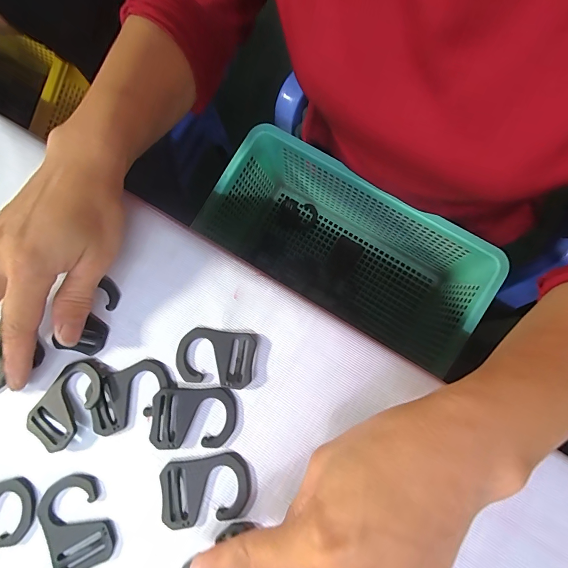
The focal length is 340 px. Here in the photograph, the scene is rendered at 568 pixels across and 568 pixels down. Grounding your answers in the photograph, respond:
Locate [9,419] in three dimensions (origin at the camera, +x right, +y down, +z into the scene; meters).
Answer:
(-0.170, 0.084, 0.210)

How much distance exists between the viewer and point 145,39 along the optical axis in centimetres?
25.2

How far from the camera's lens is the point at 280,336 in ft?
0.724

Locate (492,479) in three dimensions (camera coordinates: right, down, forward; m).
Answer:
(0.088, 0.083, 0.144)

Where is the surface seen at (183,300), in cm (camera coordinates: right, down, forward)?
(-6.7, 1.1, 22.8)

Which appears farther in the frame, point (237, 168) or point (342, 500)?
point (237, 168)

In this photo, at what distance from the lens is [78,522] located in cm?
19.4

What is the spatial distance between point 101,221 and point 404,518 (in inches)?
8.48

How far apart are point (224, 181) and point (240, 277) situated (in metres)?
0.178

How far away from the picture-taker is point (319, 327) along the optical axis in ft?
0.729

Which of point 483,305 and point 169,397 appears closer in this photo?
point 169,397

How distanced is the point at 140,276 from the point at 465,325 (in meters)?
0.292

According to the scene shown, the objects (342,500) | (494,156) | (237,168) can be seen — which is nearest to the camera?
(342,500)

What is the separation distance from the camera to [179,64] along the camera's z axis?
0.266m

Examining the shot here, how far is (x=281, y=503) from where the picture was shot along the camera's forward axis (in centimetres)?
19.4

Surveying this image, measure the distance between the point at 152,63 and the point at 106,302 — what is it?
0.580 feet

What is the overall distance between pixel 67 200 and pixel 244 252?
27.3cm

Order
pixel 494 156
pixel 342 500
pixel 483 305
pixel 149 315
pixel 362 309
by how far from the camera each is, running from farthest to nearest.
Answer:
pixel 362 309
pixel 483 305
pixel 149 315
pixel 494 156
pixel 342 500

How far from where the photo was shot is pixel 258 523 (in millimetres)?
191

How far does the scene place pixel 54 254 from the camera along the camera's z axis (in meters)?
0.187

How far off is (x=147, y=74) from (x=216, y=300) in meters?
0.172

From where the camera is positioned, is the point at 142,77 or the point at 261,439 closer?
the point at 261,439

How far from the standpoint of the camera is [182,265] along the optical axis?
0.774ft
